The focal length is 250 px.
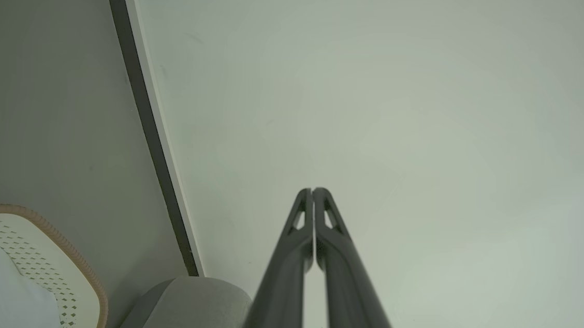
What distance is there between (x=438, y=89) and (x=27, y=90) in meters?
0.857

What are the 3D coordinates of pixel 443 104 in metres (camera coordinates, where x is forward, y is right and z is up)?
(0.644, 0.399, 0.158)

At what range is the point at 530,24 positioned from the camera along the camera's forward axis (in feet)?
1.780

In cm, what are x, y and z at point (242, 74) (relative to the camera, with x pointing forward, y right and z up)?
(66.8, -12.6, 23.1)

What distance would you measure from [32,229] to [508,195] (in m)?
1.101

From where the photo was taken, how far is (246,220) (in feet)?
2.864

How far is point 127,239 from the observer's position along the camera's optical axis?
2.259 feet

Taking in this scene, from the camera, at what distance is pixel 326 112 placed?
687 millimetres

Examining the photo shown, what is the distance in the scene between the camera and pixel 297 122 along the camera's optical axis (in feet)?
2.322

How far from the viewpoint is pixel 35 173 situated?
1.513 feet

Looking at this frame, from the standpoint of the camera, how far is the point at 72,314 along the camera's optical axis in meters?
0.423

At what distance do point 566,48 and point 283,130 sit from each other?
2.403 feet

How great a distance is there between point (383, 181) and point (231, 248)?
59.3cm

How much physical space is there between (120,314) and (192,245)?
1.018 feet

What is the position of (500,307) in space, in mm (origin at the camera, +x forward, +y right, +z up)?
(951, 875, -604)

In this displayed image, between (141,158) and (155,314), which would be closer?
(155,314)

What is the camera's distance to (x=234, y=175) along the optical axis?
31.52 inches

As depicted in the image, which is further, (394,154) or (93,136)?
(394,154)

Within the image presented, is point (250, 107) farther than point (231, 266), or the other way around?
point (231, 266)

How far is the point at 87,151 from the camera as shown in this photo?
0.572 m

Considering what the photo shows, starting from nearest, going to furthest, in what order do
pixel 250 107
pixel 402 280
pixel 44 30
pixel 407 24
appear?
pixel 44 30
pixel 407 24
pixel 250 107
pixel 402 280

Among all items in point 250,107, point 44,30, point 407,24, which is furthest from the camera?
point 250,107

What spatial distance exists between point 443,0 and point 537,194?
2.137 ft
